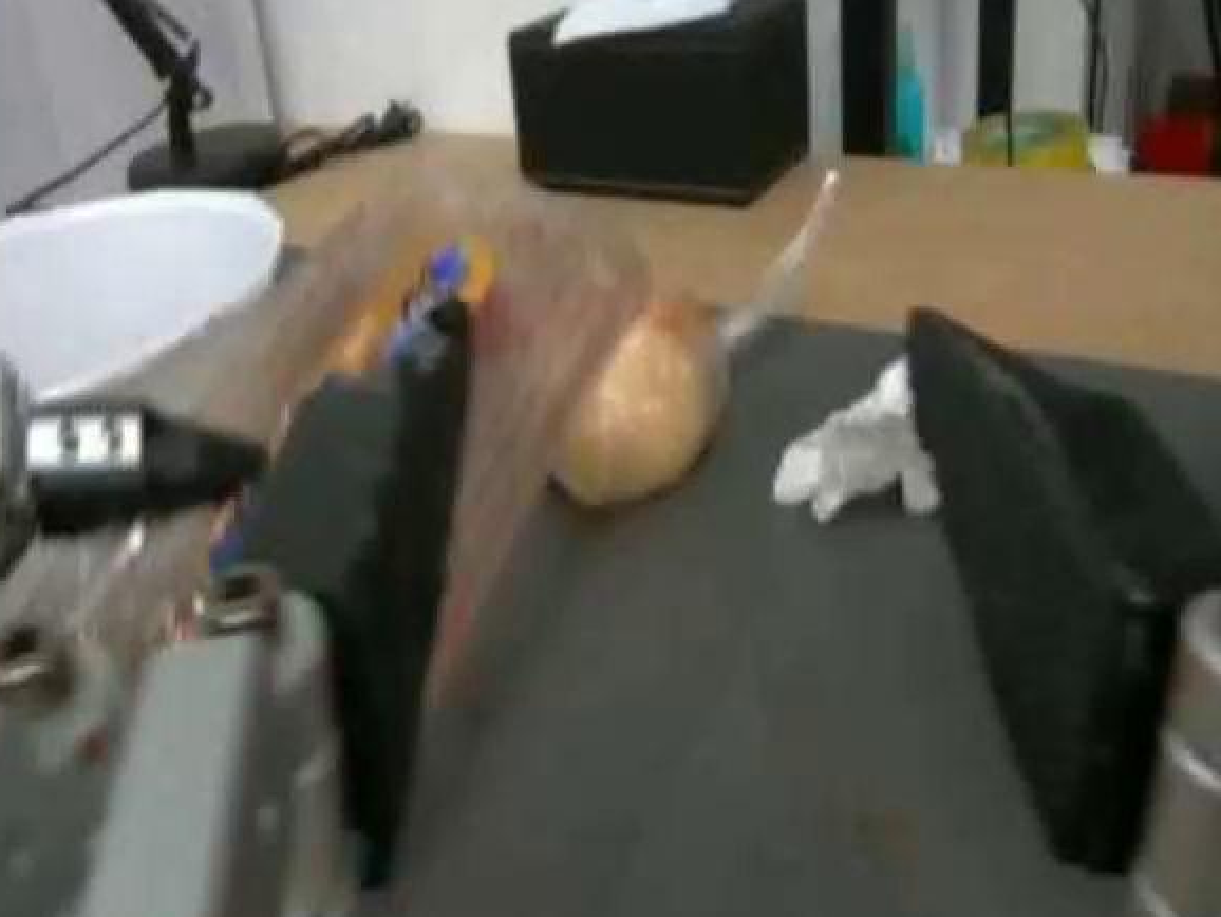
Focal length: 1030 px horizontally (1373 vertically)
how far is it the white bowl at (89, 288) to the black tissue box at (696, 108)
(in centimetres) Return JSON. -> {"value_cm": 42}
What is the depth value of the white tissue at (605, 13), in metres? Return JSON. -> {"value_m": 0.82}
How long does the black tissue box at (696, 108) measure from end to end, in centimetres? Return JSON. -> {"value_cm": 23}
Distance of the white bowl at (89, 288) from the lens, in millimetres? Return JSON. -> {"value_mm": 541}
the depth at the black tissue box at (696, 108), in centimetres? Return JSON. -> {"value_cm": 76}
